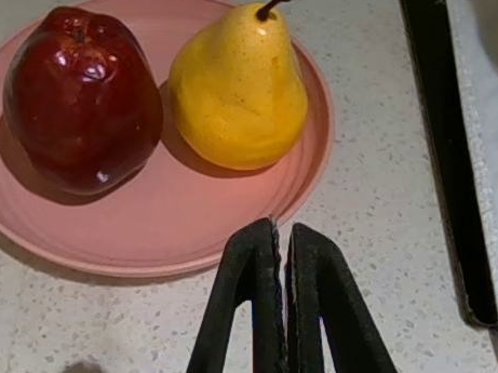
Tap the pear on its right side, camera view. Does the pear end up closer or farther, relative to the apple?
Closer
If someone blew on the apple from the side facing away from the middle of the photo, which way would it drift in the image, left or right?
Right
Suppose two grippers wait at opposite side edges of the image. Which one, right or left, has the longer reach to the pink plate @ 73,242?
Right
